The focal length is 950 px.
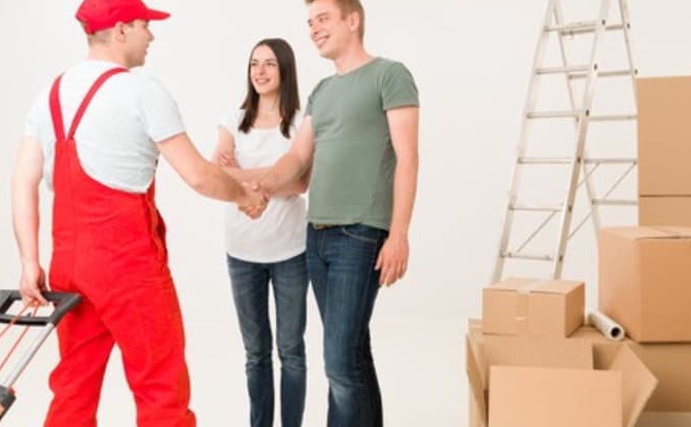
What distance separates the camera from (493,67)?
6699mm

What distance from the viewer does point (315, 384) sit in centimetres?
443

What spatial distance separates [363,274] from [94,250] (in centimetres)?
74

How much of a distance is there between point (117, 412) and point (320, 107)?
1817mm

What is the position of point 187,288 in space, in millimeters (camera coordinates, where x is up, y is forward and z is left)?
(-532, 6628, 1106)

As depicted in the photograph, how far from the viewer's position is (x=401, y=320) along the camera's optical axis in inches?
255

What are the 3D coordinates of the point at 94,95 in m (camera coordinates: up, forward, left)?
(0.27, 2.21, 0.58)

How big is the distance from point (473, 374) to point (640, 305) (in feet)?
1.84

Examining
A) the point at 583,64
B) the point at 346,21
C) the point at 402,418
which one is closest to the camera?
the point at 346,21

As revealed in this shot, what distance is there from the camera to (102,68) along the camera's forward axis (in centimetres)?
226

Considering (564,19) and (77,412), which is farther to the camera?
(564,19)

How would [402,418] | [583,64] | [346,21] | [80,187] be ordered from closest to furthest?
[80,187] < [346,21] < [402,418] < [583,64]

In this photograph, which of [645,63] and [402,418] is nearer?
[402,418]

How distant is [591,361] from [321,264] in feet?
2.67

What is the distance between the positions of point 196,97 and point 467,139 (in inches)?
75.4

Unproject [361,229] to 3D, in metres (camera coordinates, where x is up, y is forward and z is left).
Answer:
(-0.05, 2.57, -0.04)

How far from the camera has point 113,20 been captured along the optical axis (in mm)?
2285

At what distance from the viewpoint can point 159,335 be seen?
7.31 feet

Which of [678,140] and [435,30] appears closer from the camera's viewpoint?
[678,140]

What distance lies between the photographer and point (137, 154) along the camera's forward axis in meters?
2.23

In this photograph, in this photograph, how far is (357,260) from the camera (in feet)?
8.39

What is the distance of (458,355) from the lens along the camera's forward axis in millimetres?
5156

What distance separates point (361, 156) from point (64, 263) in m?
0.85
